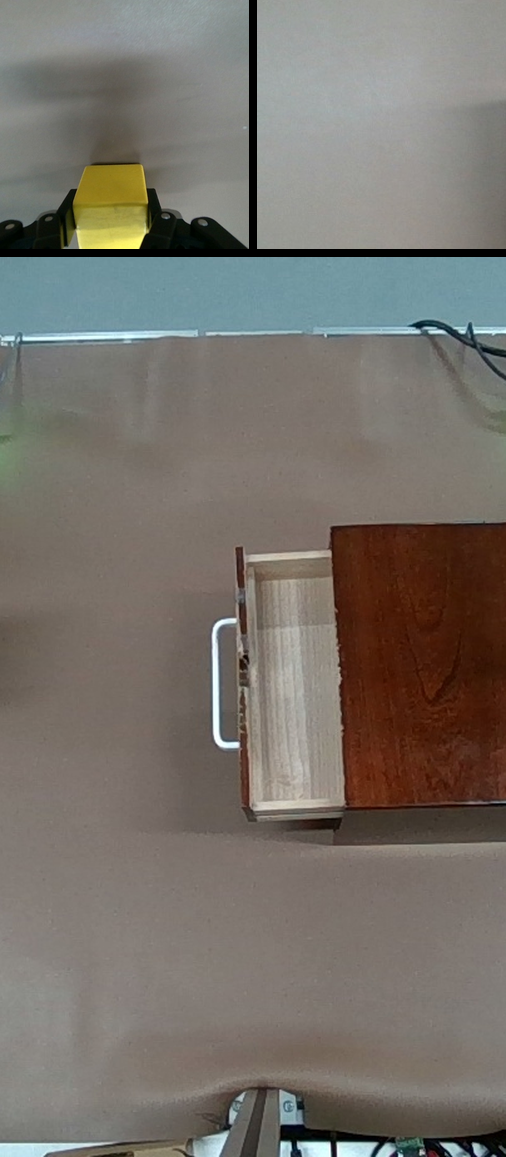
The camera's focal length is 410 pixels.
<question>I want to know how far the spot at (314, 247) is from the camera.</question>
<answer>26.4 inches.</answer>
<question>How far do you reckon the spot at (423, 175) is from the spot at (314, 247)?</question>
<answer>8.3 inches.</answer>
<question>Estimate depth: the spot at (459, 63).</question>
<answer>24.2 inches.</answer>
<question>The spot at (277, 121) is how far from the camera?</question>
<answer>26.8 inches.</answer>
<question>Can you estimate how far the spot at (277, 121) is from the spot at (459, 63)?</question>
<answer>11.5 inches.</answer>
